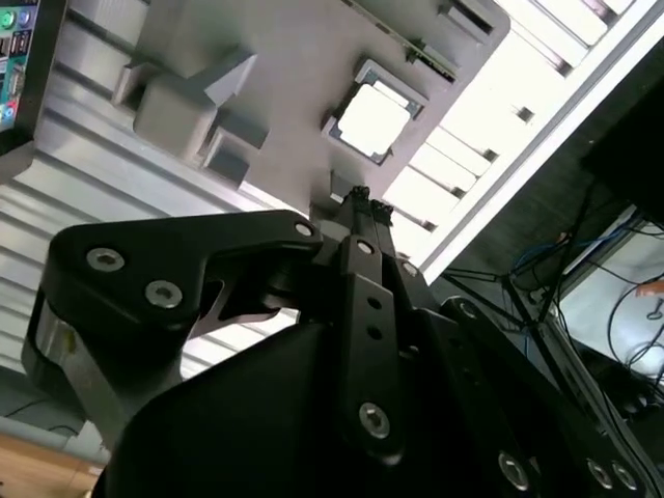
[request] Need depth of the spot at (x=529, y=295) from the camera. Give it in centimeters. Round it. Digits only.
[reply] 141
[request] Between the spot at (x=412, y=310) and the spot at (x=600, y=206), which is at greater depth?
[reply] spot at (x=600, y=206)
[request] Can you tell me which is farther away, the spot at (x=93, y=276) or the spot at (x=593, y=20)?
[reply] spot at (x=593, y=20)
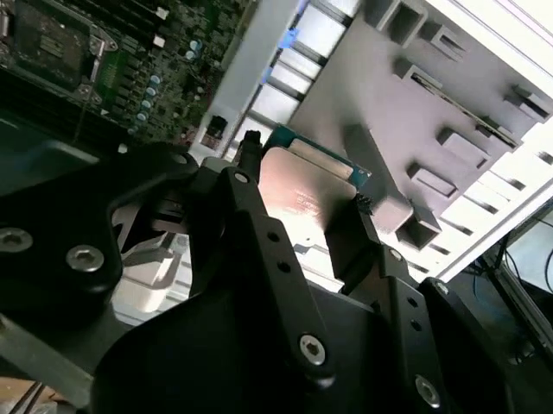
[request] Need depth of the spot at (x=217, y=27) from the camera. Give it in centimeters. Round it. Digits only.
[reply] 29
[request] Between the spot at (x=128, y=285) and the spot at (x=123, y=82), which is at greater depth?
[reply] spot at (x=123, y=82)
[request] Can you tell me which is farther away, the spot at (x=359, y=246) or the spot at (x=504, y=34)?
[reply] spot at (x=504, y=34)
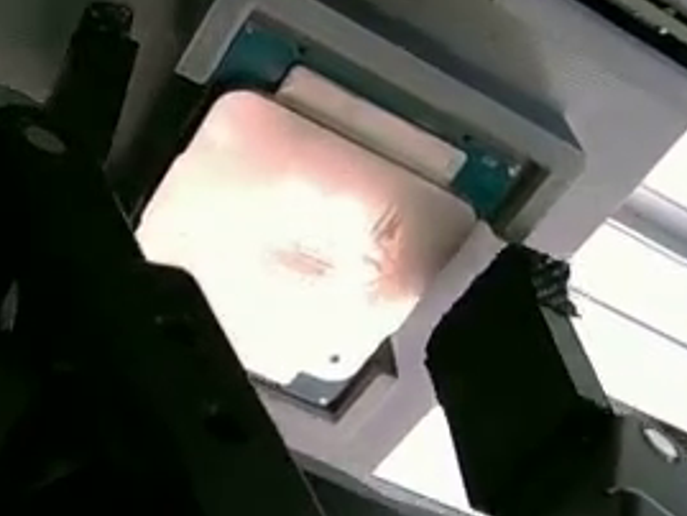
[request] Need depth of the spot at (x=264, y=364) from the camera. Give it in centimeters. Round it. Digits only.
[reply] 16
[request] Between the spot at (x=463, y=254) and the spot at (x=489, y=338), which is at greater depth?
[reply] spot at (x=463, y=254)
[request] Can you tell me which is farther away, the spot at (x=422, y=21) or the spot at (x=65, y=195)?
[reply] spot at (x=422, y=21)
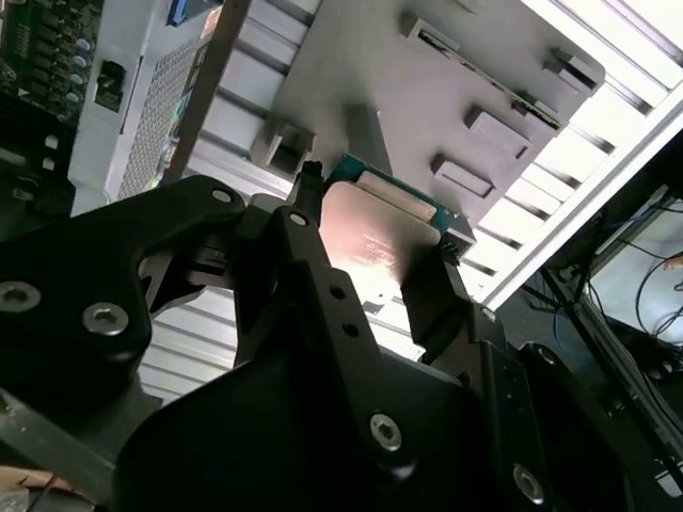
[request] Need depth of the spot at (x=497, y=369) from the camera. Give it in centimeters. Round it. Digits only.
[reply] 9
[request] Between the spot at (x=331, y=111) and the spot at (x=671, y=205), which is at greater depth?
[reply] spot at (x=671, y=205)
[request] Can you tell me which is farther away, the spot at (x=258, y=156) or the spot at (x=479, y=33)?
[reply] spot at (x=258, y=156)
